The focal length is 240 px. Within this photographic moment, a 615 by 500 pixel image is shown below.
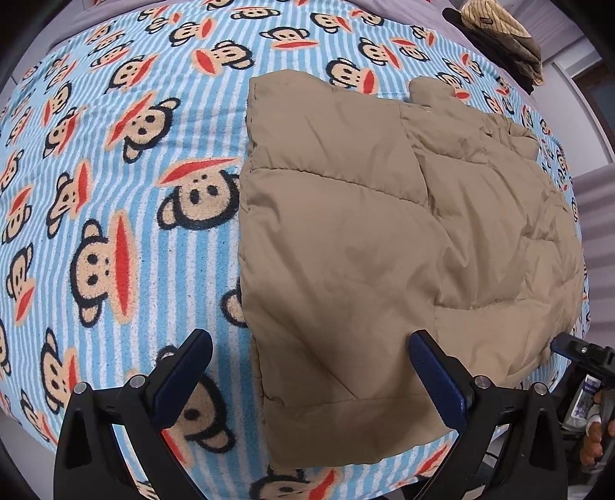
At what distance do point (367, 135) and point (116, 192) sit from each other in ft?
0.61

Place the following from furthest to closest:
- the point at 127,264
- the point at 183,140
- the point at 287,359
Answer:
the point at 183,140 → the point at 127,264 → the point at 287,359

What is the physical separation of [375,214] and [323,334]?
0.06 meters

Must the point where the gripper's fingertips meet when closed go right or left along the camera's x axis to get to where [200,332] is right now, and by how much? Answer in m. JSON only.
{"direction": "left", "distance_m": 0.051}

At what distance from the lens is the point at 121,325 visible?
119 millimetres

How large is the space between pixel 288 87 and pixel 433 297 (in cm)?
14.8

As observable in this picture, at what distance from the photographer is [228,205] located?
15.5cm

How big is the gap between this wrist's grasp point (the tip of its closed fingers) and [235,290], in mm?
53

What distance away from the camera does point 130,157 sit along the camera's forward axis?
0.14m

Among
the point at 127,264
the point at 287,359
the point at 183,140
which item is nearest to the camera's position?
the point at 287,359

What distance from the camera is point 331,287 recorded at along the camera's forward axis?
0.10 metres

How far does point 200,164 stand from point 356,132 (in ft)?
0.38

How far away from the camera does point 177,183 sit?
14.8 centimetres

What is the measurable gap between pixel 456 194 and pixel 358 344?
0.349 ft

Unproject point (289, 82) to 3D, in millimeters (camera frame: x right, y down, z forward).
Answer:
(-12, -109, 112)

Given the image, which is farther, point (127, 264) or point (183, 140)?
point (183, 140)

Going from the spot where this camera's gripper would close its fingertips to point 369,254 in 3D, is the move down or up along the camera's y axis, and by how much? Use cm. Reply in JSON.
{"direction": "up", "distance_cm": 3.9}

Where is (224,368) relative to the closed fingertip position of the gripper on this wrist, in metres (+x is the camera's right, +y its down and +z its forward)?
(-0.054, 0.033, 0.003)

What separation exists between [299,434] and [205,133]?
0.22 m

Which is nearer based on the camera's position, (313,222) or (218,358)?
(313,222)

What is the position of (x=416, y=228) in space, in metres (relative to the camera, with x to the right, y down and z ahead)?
(0.054, -0.017, 0.110)

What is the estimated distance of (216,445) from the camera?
0.11 m

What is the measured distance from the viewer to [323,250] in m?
0.10

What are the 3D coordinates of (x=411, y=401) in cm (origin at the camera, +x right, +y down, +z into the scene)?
(5.6, 7.7, 10.6)

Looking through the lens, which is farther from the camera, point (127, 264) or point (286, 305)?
point (127, 264)

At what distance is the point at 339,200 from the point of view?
0.10 m

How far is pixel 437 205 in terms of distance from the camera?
0.12 meters
